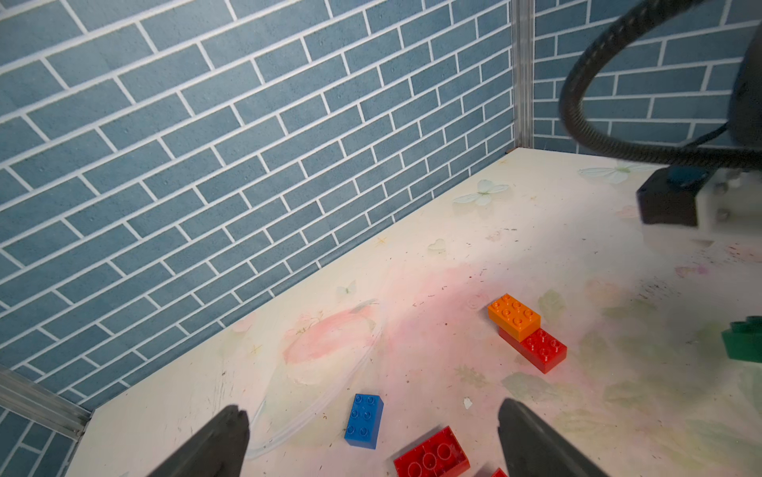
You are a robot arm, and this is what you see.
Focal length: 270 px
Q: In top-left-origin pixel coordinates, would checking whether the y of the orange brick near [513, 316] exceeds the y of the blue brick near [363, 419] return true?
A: no
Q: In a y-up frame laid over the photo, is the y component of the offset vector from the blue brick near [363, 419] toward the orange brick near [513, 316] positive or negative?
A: positive
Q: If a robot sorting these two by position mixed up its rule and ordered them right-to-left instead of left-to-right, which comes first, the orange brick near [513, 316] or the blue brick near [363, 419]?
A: the orange brick
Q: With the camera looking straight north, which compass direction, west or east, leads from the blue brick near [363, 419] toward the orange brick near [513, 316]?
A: east
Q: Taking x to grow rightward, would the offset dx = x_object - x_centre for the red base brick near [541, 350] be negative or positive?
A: positive
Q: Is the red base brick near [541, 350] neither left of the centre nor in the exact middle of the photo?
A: yes
